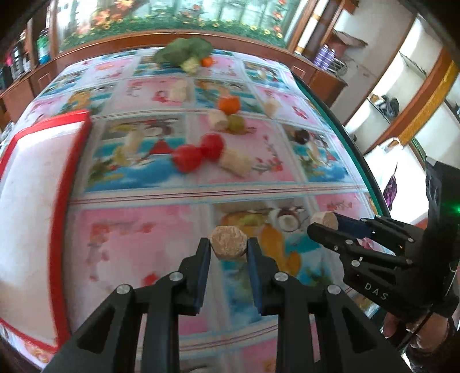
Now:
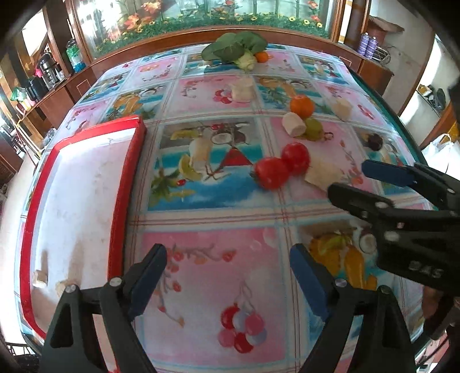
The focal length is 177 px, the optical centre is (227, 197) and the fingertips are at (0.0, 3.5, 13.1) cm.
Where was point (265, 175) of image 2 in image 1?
[181, 160]
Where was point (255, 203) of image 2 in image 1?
[174, 184]
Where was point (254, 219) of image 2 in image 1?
[172, 198]
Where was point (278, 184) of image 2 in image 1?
[193, 168]
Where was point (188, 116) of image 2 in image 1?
[129, 112]
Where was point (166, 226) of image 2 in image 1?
[99, 204]
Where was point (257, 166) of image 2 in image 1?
[175, 153]
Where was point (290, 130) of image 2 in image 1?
[213, 125]
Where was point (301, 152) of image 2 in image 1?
[217, 142]
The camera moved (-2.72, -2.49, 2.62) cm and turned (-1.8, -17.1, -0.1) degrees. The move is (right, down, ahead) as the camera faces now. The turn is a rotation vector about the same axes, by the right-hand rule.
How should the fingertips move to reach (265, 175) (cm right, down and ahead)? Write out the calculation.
In image 1: (181, 160)
Lens distortion: too large to triangulate
Depth ≈ 15.1 cm
Right of the camera = (x − centre x) × depth ÷ focal length = (265 − 227) × 15.1 ÷ 177 = 3.2 cm
Down from the camera = (y − centre y) × depth ÷ focal length = (175 − 197) × 15.1 ÷ 177 = -1.9 cm
Offset = (right, down, depth) − fingertips = (3.2, -1.9, 15.1) − (0.0, 3.5, 13.1) = (3.2, -5.4, 2.0) cm
Between the fingers? no
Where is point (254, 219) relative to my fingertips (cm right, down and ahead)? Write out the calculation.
In image 1: (172, 198)
Lens distortion: too large to triangulate
Depth ≈ 15.6 cm
Right of the camera = (x − centre x) × depth ÷ focal length = (254 − 227) × 15.6 ÷ 177 = 2.4 cm
Down from the camera = (y − centre y) × depth ÷ focal length = (219 − 197) × 15.6 ÷ 177 = 1.9 cm
Offset = (right, down, depth) − fingertips = (2.4, 1.9, 15.6) − (0.0, 3.5, 13.1) = (2.4, -1.6, 2.5) cm
Between the fingers? no
